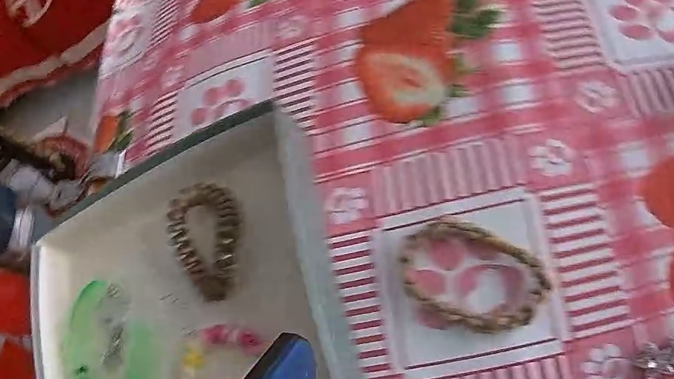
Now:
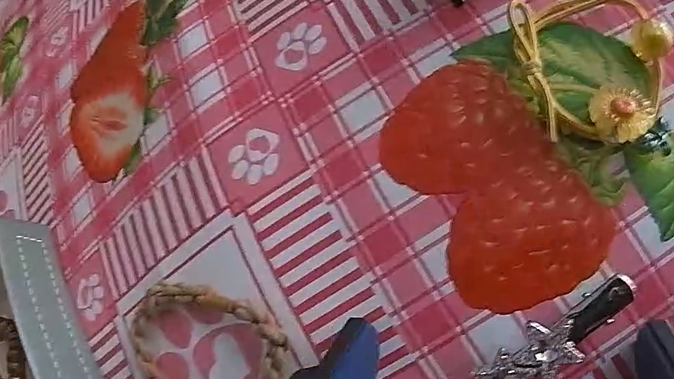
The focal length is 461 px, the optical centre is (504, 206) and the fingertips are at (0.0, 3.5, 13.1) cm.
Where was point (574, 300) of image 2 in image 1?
out of view
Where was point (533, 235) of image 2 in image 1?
out of view
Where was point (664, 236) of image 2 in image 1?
out of view
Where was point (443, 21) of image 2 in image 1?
out of view
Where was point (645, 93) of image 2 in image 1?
out of view
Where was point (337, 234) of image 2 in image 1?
[602, 230]
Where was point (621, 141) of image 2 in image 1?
out of view
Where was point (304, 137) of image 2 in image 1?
[590, 159]
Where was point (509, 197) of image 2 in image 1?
out of view
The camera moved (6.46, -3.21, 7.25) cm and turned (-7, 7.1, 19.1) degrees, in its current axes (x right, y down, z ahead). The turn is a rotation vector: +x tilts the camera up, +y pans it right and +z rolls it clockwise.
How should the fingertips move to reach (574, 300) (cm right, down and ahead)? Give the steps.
Same point in image 1: out of view, so can't triangulate
Depth by eye ≈ 12.4 cm
Right of the camera = (x - centre x) · depth / focal length = (574 - 504) · 12.4 / 461 = 1.9 cm
Down from the camera = (y - centre y) · depth / focal length = (300 - 206) · 12.4 / 461 = 2.5 cm
From the fingertips = (right, down, depth) - fingertips = (1.9, 2.5, 12.4) - (0.0, 3.5, 13.1) = (1.9, -1.0, -0.7) cm
Between the fingers? maybe
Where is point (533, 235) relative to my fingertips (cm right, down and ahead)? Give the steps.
Same point in image 1: out of view, so can't triangulate
Depth by eye ≈ 12.7 cm
Right of the camera = (x - centre x) · depth / focal length = (533 - 504) · 12.7 / 461 = 0.8 cm
Down from the camera = (y - centre y) · depth / focal length = (235 - 206) · 12.7 / 461 = 0.8 cm
From the fingertips = (right, down, depth) - fingertips = (0.8, 0.8, 12.7) - (0.0, 3.5, 13.1) = (0.8, -2.7, -0.4) cm
Between the fingers? no
